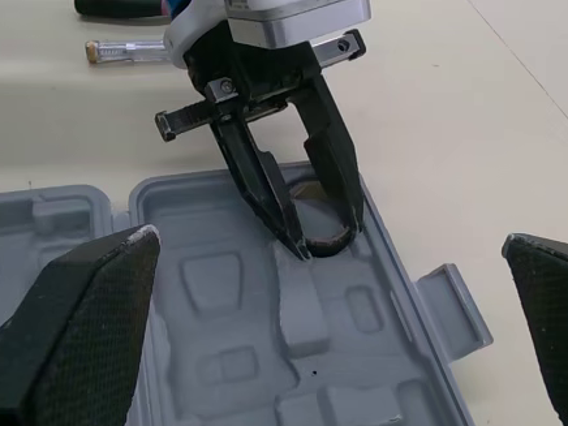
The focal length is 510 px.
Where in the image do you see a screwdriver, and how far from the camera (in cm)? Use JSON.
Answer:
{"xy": [127, 50], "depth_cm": 32.7}

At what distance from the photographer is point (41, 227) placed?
234 mm

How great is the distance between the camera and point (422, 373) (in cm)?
21.5

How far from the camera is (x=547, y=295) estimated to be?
8.6 centimetres

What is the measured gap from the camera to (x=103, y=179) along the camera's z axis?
0.27 meters

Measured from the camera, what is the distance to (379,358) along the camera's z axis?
217mm

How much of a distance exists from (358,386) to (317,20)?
143 millimetres

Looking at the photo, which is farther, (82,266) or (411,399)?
(411,399)

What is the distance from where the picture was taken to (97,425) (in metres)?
0.07

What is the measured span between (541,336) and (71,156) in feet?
0.83

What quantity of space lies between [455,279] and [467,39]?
0.26 m

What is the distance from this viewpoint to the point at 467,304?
8.56 inches

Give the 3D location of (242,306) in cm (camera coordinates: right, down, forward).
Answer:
(-1.8, 4.2, 22.6)

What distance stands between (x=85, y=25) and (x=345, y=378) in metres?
0.29

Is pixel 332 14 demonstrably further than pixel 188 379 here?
No

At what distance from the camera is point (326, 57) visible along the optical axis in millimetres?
235

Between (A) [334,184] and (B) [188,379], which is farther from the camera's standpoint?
(A) [334,184]

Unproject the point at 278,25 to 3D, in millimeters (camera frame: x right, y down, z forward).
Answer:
(-2, -59, 160)
